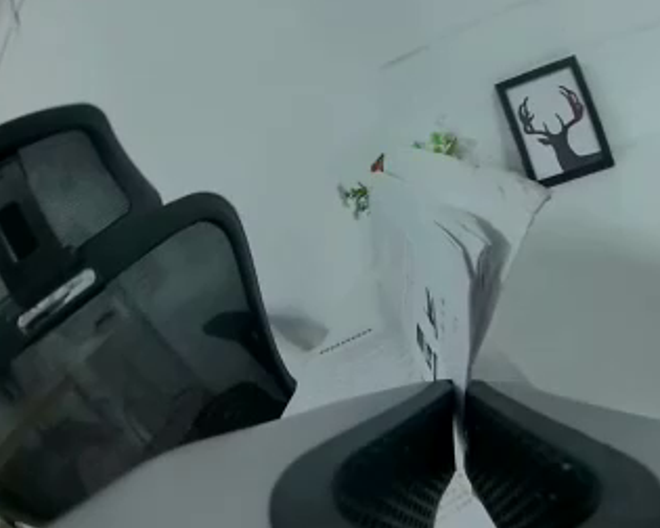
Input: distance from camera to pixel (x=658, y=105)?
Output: around 12.2 inches
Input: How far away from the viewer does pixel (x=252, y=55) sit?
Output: around 24.4 inches
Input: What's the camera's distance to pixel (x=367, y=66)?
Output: around 20.8 inches
